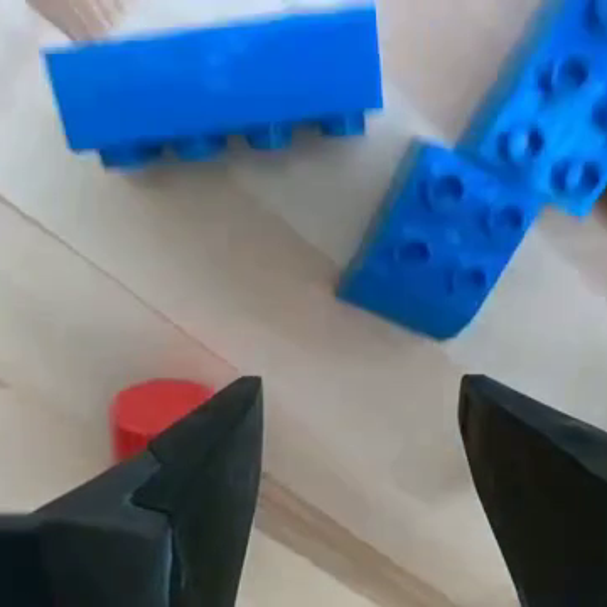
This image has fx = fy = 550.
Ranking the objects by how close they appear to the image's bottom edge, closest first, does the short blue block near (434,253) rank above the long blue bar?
Yes
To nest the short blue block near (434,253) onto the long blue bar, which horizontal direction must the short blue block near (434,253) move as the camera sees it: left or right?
Left
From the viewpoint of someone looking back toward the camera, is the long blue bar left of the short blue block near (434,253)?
No
